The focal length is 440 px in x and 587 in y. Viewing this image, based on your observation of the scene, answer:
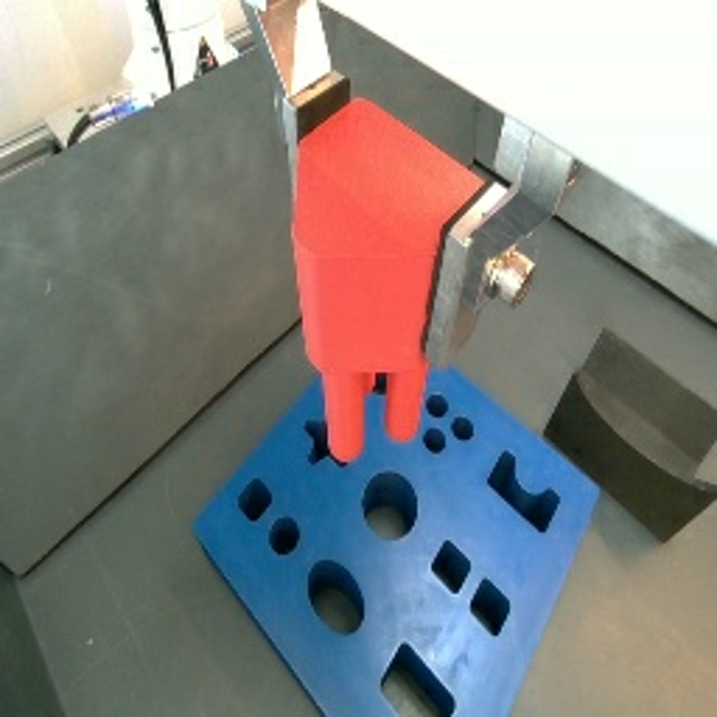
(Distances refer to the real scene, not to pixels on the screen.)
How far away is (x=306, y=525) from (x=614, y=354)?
332 mm

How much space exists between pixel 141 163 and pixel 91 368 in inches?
4.85

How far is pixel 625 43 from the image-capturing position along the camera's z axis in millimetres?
62

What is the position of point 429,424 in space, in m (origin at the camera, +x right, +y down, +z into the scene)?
(0.068, 0.040, 0.375)

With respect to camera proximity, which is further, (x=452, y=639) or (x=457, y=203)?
(x=452, y=639)

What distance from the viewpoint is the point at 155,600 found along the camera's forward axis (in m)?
0.352

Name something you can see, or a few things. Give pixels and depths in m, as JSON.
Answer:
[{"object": "block", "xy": [421, 547], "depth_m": 0.324}]

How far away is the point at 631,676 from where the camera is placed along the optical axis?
0.328 meters

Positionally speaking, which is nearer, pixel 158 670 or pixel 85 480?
pixel 158 670

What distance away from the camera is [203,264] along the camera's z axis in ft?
1.252

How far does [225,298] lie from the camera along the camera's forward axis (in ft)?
1.362

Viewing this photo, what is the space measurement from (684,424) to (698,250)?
0.526 ft

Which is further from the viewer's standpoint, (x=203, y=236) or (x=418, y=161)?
(x=203, y=236)

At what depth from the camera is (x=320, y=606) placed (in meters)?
0.348

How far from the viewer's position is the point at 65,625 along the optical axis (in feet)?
1.124

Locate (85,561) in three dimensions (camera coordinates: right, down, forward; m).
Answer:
(-0.224, 0.127, 0.367)

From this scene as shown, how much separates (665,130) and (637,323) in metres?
0.516

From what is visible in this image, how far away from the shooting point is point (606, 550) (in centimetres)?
37.3
